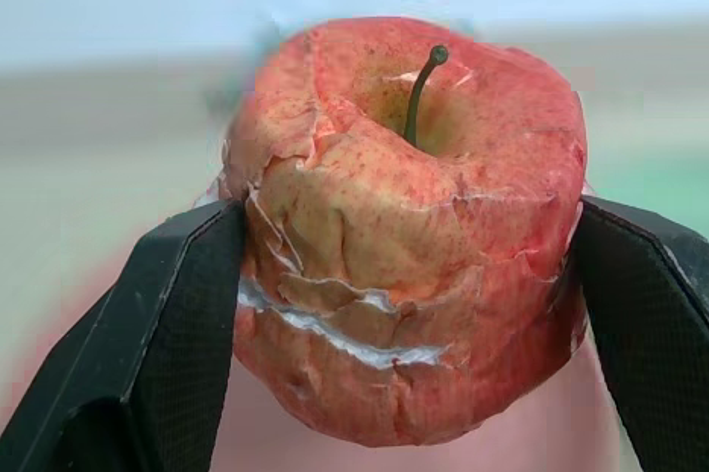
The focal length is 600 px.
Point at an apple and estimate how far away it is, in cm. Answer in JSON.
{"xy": [410, 301], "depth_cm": 8.2}
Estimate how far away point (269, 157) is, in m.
0.089
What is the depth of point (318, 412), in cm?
9.1
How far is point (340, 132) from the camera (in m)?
0.091
